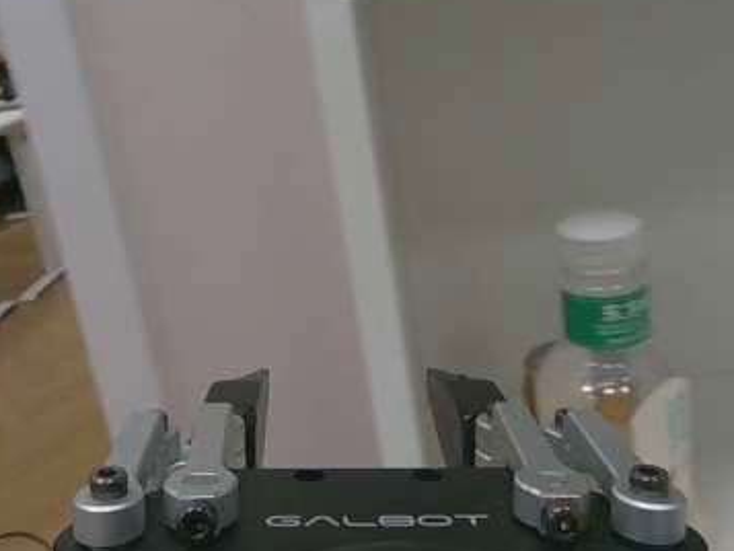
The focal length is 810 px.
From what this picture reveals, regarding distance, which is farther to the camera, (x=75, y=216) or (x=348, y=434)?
(x=348, y=434)

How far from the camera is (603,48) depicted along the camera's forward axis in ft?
1.788

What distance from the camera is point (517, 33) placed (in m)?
0.543

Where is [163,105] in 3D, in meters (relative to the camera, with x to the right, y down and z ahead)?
(-0.149, -0.124, 0.576)

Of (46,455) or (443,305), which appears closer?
(443,305)

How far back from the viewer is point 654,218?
0.588 metres

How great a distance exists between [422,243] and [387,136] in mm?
85

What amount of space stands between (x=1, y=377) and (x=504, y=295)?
2.434 meters

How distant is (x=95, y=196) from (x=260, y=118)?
139mm

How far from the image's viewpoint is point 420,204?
58.9 centimetres

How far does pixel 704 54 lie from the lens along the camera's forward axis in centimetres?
54.6

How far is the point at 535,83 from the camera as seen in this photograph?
555mm

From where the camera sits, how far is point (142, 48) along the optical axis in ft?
1.839

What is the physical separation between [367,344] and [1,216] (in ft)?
15.842

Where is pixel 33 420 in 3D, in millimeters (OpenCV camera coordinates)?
(-969, 421, 2320)

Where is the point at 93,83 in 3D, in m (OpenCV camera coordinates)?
(-0.201, -0.141, 0.571)

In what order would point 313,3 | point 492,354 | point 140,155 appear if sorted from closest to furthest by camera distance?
point 313,3
point 140,155
point 492,354

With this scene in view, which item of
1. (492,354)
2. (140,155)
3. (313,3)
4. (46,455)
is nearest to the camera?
(313,3)

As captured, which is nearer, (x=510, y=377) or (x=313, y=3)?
(x=313, y=3)

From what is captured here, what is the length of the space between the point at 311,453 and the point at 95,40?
36.7cm

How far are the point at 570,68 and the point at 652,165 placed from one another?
0.298 feet

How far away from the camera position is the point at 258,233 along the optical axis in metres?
0.609

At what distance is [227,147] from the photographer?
1.920ft
